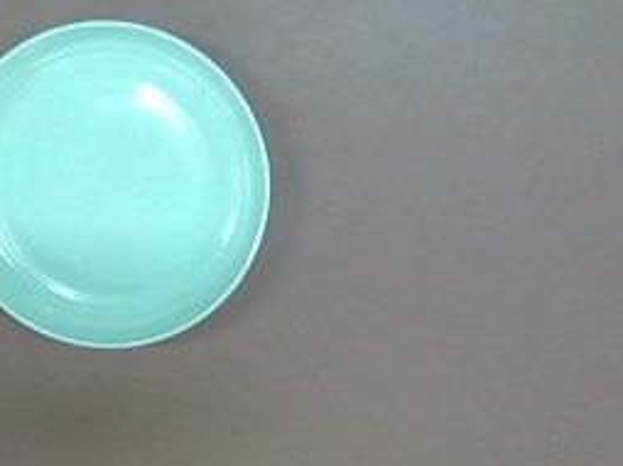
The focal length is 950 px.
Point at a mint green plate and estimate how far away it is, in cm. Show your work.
Location: (106, 160)
Endpoints: (106, 23), (106, 347)
Size in pixels = 347 - 23 = 324 px
Real size ≈ 19.7 cm
Depth = focal length * real size / size in pixels = 950 * 19.7 / 324 = 57.8 cm
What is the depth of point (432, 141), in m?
0.59
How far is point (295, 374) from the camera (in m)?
0.62
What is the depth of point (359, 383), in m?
0.62
